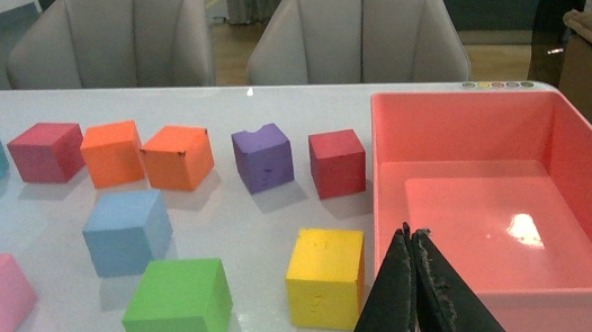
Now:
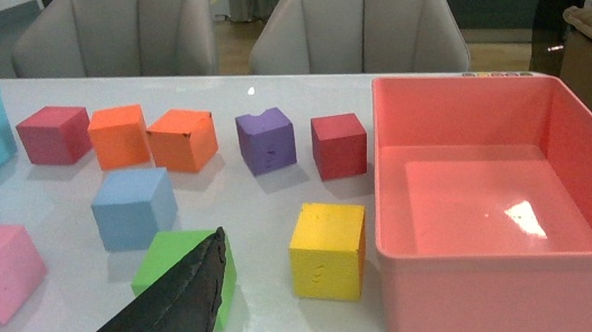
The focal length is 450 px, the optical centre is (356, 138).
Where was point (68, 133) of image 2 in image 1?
[60, 151]
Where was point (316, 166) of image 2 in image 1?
[314, 183]
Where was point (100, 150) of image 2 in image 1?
[93, 168]
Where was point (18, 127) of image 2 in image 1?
[10, 145]
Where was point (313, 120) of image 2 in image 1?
[311, 138]
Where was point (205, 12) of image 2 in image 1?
[202, 21]
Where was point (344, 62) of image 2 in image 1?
[343, 71]
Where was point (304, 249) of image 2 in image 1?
[301, 279]
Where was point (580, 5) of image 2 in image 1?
[580, 8]
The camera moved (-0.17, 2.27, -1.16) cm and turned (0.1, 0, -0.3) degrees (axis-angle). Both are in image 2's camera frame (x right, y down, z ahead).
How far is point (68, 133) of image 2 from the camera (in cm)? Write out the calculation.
In image 1: (60, 151)
Lens distortion: small
Without the rotation = (60, 151) rotated by (-0.1, 0, 0.3) degrees = (60, 150)
Parallax in y = 150 − 133 = 17 px
Pixels from centre = 150 − 138 = 12 px
Depth = (focal length × move down − pixels from centre × move ahead) / parallax = (450 × 2.27 − 12 × (-1.16)) / 17 = (1021.5 − (-13.92)) / 17 = 1035.42 / 17 = 60.9 cm
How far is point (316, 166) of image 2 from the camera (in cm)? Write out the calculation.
In image 1: (314, 183)
Lens distortion: small
Without the rotation = (314, 183) rotated by (-0.1, 0, 0.3) degrees = (314, 184)
Parallax in y = 184 − 166 = 18 px
Pixels from centre = 184 − 138 = 46 px
Depth = (focal length × move down − pixels from centre × move ahead) / parallax = (450 × 2.27 − 46 × (-1.16)) / 18 = (1021.5 − (-53.36)) / 18 = 1074.86 / 18 = 59.7 cm
